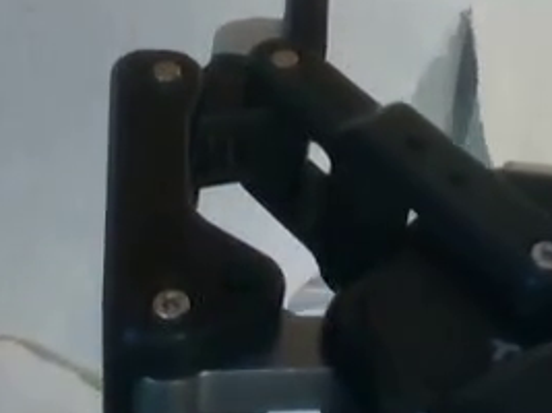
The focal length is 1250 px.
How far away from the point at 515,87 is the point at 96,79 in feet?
0.582

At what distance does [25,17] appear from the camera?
20.06 inches

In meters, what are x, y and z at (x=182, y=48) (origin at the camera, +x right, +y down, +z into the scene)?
(-0.038, -0.065, 0.519)

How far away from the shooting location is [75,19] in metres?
0.510

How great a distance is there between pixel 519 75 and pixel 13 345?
30.2 centimetres

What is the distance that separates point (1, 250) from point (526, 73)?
0.264m

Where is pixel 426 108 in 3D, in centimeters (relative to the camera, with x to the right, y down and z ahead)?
(6.6, -4.3, 54.3)

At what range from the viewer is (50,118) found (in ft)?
1.808

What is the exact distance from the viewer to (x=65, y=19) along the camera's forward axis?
51.0 cm

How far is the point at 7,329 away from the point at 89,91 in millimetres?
174

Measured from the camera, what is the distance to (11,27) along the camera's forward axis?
1.684ft

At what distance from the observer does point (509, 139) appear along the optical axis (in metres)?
0.549

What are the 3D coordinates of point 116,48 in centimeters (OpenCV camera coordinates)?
(-6.5, -6.5, 52.1)

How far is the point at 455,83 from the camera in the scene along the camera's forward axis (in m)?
0.533

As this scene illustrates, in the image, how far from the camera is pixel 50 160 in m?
0.570

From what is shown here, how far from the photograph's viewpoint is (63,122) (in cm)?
55.3
